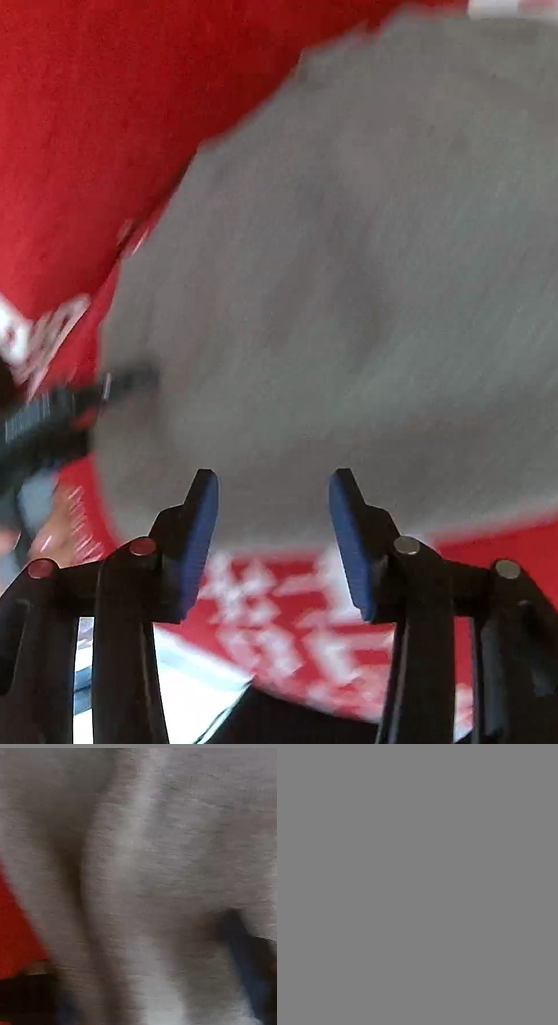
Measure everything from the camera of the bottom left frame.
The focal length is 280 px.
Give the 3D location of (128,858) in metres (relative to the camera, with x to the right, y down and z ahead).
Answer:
(-0.004, -0.012, 0.117)

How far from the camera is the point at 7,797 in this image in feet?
0.364

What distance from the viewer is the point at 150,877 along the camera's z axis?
121 millimetres

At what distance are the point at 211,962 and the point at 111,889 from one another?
58mm

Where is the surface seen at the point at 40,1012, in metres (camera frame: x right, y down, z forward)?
(-0.029, 0.038, 0.073)

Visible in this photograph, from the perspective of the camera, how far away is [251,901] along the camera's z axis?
0.415ft

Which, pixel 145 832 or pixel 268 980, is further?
pixel 145 832

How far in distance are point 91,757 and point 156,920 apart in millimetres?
79

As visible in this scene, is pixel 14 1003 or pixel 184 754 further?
pixel 184 754

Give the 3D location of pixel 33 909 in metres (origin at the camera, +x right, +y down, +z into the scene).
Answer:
(-0.044, 0.011, 0.112)

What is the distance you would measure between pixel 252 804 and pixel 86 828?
0.276ft

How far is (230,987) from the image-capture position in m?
0.125

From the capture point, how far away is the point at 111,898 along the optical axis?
114 mm

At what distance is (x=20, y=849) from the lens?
11.2 cm

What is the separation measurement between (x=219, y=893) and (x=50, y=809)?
86 millimetres

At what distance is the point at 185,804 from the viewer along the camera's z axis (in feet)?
0.408

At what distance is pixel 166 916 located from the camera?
12.2 cm

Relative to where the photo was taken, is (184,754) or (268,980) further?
(184,754)

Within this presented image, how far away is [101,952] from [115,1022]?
0.108ft

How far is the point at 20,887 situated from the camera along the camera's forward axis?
112 mm
